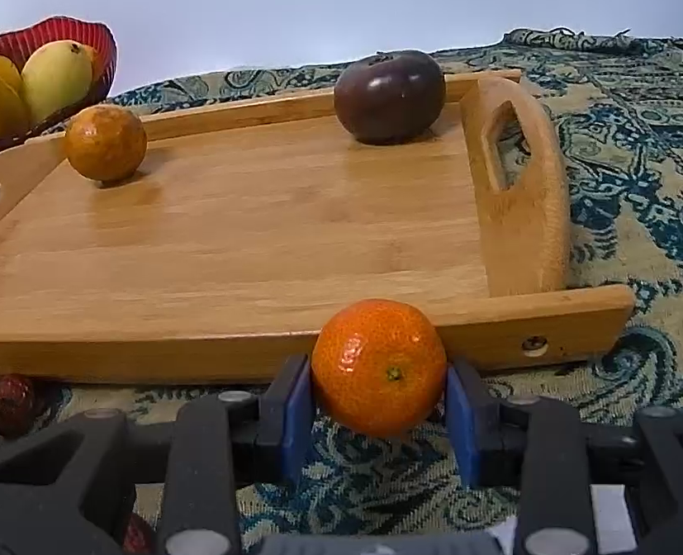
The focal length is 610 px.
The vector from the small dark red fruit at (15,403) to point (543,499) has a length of 0.209 metres.
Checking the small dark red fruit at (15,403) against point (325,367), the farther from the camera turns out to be the small dark red fruit at (15,403).
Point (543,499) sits 0.069 metres from the camera.
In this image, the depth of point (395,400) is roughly 0.129 metres.
